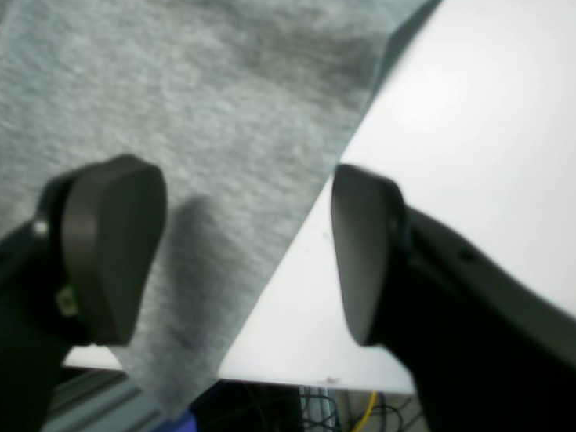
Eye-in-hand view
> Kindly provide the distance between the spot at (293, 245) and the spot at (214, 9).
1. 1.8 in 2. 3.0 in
2
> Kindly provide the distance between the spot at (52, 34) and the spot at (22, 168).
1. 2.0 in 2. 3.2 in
1
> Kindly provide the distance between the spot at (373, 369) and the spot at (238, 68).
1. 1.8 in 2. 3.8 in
2
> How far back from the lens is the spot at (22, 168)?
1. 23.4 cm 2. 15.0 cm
2
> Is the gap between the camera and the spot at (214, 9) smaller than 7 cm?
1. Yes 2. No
2
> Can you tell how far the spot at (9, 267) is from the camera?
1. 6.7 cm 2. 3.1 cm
1
